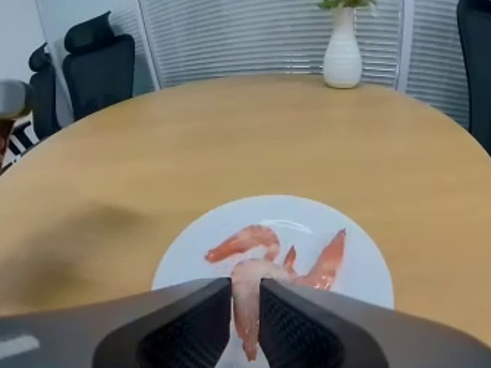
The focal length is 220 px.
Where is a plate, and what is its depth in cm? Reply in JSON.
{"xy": [304, 222], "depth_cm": 16.8}
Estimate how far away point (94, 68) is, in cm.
97.3
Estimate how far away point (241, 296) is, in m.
0.11
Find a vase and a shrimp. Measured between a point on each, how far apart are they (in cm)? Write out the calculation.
Vase: at (342, 66), depth ≈ 50.3 cm
Shrimp: at (254, 235), depth ≈ 16.5 cm
Gap in the image plane ≈ 38.9 cm
Depth gap = 50.3 - 16.5 = 33.8 cm
Total distance = sqrt(gap in the image plane^2 + depth gap^2) = sqrt(38.9^2 + 33.8^2) = 51.5 cm
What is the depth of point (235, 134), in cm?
35.1
